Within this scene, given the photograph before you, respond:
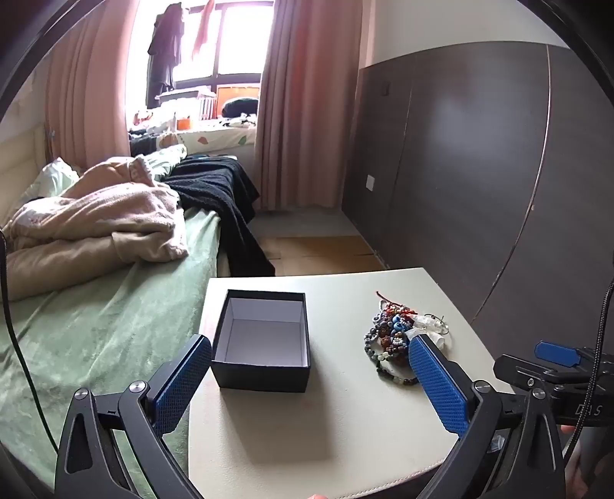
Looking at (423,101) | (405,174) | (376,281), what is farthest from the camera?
(405,174)

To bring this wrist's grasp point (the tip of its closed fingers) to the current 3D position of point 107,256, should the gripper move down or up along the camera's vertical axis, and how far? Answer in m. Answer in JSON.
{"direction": "up", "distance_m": 0.055}

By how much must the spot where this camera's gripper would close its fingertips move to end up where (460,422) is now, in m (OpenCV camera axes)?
(0.052, 0.018, -0.075)

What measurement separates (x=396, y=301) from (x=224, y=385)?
301 mm

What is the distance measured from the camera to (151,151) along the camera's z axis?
125.7 centimetres

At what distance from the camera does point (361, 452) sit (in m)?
0.183

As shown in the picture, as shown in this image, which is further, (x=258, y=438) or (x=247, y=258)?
(x=247, y=258)

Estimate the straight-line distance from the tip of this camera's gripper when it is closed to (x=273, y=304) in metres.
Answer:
0.183

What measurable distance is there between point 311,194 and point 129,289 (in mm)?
1515

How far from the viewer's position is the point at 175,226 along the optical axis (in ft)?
1.614

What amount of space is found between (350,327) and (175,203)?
20.62 inches

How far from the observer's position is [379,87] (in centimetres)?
105.2

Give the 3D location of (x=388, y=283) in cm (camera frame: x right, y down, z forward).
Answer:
(14.9, 3.1, 42.4)

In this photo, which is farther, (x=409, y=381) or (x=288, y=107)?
(x=288, y=107)

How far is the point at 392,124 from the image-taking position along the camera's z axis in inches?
40.66

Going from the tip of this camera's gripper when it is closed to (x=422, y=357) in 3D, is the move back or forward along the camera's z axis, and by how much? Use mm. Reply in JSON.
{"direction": "back", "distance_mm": 37}

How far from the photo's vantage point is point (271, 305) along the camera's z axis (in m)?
0.307

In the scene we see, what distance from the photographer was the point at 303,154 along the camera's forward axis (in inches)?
58.00

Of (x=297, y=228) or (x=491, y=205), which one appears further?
(x=297, y=228)

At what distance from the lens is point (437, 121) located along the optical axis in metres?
0.715

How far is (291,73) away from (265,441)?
1.673m

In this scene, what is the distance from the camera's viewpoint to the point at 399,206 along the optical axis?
1.084 metres

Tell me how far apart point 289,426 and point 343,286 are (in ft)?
0.839

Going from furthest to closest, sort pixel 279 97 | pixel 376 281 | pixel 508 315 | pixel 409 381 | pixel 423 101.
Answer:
1. pixel 279 97
2. pixel 423 101
3. pixel 508 315
4. pixel 376 281
5. pixel 409 381

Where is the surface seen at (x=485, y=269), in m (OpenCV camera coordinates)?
(0.564, 0.008, 0.604)

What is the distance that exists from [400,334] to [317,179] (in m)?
1.511

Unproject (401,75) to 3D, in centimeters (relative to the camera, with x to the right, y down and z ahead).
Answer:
(47.3, -98.7, 84.4)
